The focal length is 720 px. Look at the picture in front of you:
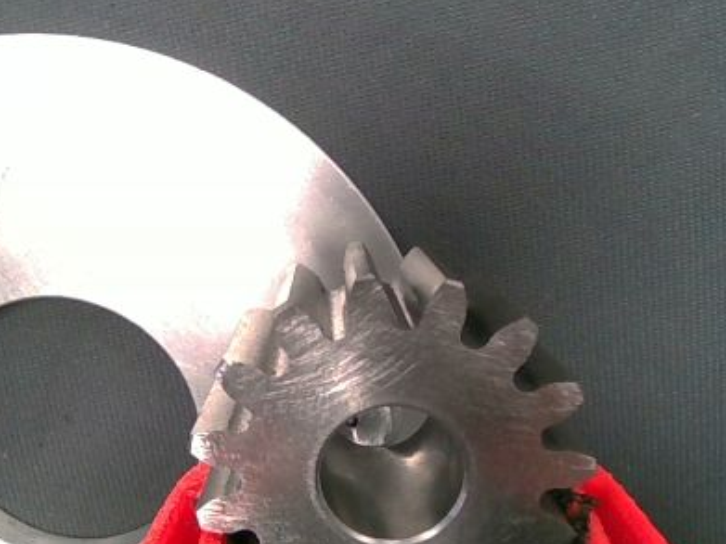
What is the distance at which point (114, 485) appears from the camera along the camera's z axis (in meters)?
0.130

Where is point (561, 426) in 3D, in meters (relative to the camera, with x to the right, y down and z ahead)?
(0.022, 0.017, 0.079)

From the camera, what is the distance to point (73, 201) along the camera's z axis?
11.4 cm

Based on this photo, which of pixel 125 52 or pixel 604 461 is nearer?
pixel 125 52

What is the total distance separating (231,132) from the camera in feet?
0.374

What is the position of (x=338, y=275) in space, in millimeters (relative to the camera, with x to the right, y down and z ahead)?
(-4, 1, 118)

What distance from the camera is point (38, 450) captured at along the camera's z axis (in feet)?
0.422

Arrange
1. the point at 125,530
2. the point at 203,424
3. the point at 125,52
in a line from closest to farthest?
the point at 203,424 → the point at 125,52 → the point at 125,530

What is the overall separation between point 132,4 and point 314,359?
0.077 metres

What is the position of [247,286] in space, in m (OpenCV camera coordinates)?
(-0.019, 0.003, 0.118)

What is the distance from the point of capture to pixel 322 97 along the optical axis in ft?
0.396

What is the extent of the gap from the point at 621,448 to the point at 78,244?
104mm

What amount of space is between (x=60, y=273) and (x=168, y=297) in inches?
0.72

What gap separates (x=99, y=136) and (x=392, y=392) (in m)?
0.070

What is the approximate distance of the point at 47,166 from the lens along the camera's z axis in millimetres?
113

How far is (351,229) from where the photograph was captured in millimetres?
117

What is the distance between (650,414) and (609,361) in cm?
1.3

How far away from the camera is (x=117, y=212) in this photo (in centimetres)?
11.5

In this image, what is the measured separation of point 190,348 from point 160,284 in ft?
0.039

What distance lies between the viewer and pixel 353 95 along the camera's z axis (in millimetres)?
121

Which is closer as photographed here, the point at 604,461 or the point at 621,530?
the point at 621,530

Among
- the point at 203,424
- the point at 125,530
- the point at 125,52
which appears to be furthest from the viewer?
the point at 125,530
